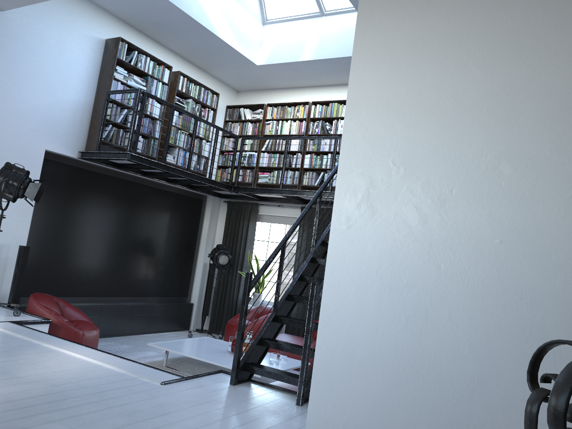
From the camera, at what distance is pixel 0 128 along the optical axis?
5702mm

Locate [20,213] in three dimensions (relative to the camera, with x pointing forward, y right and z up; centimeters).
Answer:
(596, -320, -22)

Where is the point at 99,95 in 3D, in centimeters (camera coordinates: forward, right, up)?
(672, -253, 134)

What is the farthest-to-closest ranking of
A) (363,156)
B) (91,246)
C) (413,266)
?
(91,246), (363,156), (413,266)

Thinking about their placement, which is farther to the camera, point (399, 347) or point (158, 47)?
point (158, 47)

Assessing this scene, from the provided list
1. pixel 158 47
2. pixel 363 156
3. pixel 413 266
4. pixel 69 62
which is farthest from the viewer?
pixel 158 47

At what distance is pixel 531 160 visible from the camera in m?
2.50

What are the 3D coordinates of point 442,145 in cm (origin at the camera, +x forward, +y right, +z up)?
(274, 86, 27)

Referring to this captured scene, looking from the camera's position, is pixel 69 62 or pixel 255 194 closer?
pixel 69 62

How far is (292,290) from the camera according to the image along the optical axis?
172 inches

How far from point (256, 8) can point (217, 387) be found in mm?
6122

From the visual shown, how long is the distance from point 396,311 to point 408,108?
116 cm

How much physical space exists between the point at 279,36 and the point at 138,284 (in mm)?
4538

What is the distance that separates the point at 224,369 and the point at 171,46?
16.1ft

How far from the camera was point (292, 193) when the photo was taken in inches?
294

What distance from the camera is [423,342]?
260 cm

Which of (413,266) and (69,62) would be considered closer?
(413,266)

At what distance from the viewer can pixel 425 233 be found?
270 centimetres

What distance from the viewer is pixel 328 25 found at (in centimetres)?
753

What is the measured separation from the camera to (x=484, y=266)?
2.53 metres

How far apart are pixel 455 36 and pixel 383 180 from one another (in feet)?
2.98

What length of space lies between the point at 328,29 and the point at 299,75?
3.33 feet

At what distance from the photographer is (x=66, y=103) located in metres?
6.41
